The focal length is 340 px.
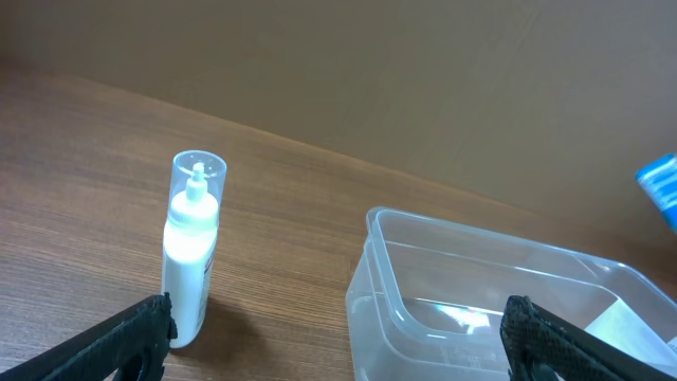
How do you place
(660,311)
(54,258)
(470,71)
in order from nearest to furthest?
(54,258) → (660,311) → (470,71)

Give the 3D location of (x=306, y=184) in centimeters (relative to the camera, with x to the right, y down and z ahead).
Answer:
(-4.8, -1.0, 49.0)

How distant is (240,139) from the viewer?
1.777 ft

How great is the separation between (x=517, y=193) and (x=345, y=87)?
1.308ft

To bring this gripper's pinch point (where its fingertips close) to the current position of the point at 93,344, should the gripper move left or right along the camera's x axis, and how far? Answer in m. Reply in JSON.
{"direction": "left", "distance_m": 0.047}

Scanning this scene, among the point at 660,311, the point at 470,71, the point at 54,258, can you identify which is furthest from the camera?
the point at 470,71

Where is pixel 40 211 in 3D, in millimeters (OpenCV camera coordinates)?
(-264, 17, 300)

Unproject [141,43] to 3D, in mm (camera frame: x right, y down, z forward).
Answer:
(-300, -224, 515)

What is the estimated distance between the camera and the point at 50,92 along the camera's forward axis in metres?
0.473

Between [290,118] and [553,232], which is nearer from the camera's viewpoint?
[290,118]

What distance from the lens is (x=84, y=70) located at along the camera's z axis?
0.532m

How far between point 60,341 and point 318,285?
0.198 meters

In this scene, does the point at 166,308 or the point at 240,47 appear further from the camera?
the point at 240,47

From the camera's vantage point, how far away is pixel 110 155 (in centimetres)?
40.1

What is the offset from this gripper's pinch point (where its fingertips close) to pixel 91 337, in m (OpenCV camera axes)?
(-0.049, -0.005, -0.027)

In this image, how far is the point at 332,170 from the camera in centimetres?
55.3

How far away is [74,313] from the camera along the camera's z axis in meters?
0.237

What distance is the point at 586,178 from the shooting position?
2.149 feet

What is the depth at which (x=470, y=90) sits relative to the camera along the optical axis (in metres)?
0.562

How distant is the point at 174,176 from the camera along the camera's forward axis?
20.2 centimetres

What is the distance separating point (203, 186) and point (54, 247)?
0.176 metres

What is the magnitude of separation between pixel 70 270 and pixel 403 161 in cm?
50.4

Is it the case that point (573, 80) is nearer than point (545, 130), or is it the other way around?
point (573, 80)

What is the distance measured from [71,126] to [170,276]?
1.143 ft

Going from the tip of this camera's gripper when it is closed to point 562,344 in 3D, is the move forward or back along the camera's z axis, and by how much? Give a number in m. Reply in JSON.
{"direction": "back", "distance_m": 0.025}

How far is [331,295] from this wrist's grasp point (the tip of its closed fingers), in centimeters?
24.4

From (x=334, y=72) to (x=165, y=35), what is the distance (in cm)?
25.9
